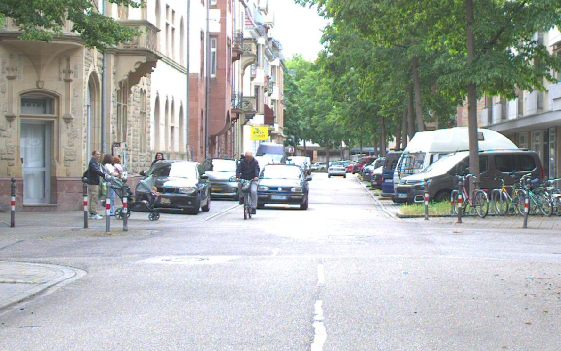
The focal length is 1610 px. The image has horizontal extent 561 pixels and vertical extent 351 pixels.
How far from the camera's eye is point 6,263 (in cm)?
2289

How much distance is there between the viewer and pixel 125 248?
84.6 ft

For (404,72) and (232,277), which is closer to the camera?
(232,277)

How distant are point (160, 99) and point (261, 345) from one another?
1742 inches

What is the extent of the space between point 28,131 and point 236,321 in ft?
91.0

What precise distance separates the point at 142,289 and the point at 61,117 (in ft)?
79.8

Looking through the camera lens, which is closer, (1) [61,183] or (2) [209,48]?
(1) [61,183]

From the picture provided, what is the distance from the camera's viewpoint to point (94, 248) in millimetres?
26147

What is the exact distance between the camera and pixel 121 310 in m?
16.1

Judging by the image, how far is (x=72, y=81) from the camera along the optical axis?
42470mm

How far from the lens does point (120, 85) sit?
46.3 metres

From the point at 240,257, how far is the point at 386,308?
815cm

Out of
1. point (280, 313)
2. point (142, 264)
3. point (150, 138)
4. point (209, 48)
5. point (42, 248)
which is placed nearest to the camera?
point (280, 313)

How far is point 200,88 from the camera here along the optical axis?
71218 millimetres

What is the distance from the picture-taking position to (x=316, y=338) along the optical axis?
1335cm

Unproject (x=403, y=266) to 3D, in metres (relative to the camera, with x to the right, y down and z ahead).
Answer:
(1.63, 1.19, 21.28)

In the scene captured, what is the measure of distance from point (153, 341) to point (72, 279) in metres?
7.16

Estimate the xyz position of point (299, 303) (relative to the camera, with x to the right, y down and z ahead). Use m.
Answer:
(0.19, 1.29, 16.46)

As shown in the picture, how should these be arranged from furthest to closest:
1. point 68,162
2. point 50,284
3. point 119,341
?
point 68,162 → point 50,284 → point 119,341

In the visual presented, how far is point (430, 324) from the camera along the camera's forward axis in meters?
14.2

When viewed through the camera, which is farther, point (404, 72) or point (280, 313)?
point (404, 72)

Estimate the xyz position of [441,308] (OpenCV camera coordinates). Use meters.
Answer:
(1.56, 1.28, 15.65)

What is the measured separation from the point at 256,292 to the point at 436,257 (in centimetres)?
588
